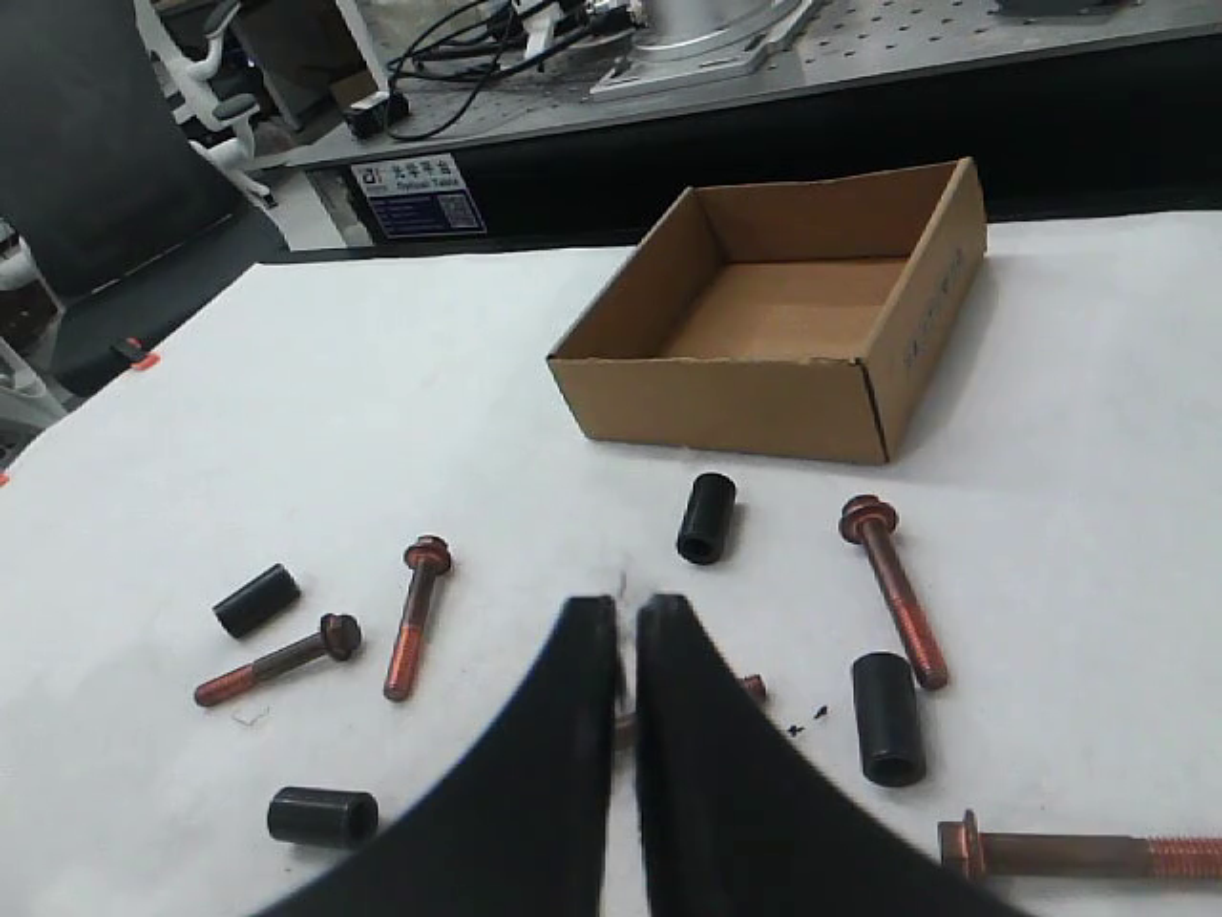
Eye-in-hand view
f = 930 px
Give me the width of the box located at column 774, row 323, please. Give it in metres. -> 0.182 metres
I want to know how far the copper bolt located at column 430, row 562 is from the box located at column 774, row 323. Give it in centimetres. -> 20.3 centimetres
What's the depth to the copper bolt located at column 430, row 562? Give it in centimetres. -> 39.5 centimetres
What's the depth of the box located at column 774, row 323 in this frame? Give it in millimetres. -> 464 millimetres
